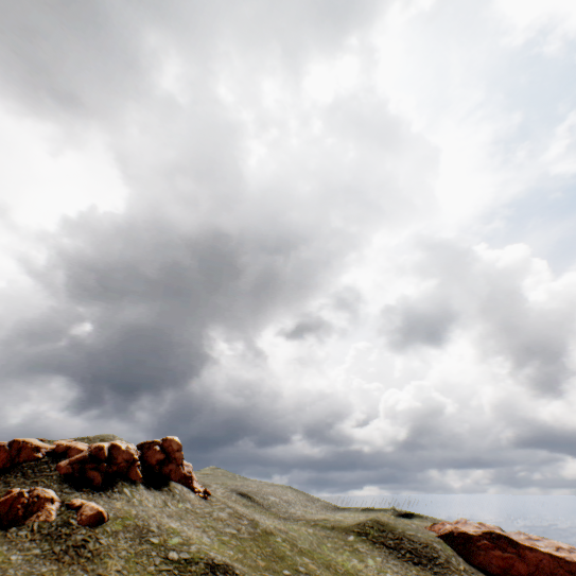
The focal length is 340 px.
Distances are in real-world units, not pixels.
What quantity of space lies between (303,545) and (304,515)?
24.2 metres

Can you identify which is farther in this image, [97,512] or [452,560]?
[452,560]

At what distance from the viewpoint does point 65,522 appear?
122 feet

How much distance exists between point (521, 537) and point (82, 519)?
8810cm

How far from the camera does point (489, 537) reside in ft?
193

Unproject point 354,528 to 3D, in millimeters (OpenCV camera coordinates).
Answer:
(12022, 44319, 59585)

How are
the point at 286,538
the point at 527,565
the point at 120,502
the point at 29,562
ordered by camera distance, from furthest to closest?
the point at 527,565 > the point at 286,538 > the point at 120,502 > the point at 29,562

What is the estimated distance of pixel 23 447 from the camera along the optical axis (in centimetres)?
4896

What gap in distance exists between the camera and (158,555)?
36.8 metres

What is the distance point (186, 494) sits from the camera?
178 ft

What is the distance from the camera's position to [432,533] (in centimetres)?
6287

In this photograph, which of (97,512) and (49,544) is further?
(97,512)

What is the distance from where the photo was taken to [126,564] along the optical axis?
1340 inches

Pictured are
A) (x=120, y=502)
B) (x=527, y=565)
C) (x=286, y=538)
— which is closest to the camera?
(x=120, y=502)

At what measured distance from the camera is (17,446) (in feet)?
160

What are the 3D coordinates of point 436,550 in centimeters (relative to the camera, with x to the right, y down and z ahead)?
(2441, 4388, 5427)

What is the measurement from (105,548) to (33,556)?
6459 millimetres

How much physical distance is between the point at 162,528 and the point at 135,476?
11.1 meters

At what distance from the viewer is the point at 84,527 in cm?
3683

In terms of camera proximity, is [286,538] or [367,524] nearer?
[286,538]

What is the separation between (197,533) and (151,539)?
7859mm

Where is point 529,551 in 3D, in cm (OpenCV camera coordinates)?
(4103, 4544, 5610)

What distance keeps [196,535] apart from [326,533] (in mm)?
25786
